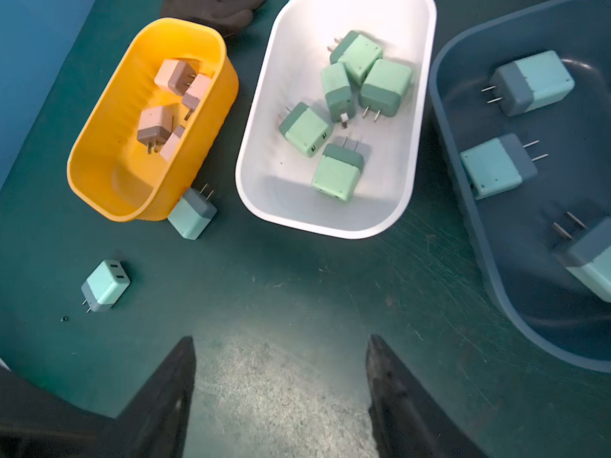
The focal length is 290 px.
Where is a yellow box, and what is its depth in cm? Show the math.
Pixel: (87, 167)
Endpoints: (103, 92), (209, 150)
Size in pixels = √((209 − 103)² + (150 − 92)²) = 121 px
True size ≈ 16.6 cm
Depth = focal length × true size ÷ size in pixels = 290 × 16.6 ÷ 121 = 39.8 cm
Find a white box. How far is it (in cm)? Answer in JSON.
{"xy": [264, 187], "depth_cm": 32.2}
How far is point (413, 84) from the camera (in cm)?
31.0
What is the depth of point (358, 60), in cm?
32.3
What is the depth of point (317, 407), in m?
0.271
